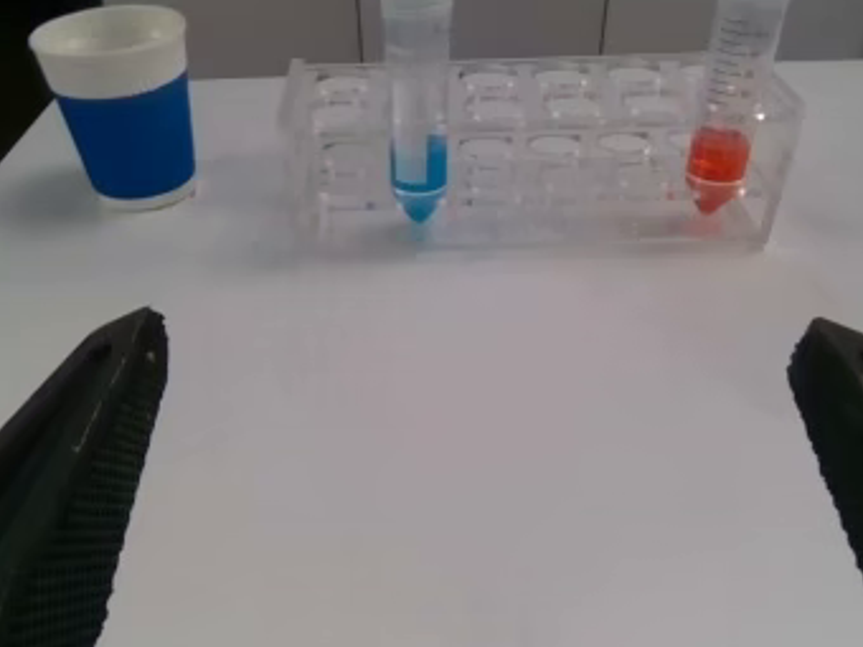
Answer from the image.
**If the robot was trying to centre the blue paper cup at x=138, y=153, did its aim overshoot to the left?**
no

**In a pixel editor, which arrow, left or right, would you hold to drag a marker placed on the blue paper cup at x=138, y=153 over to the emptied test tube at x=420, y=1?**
right

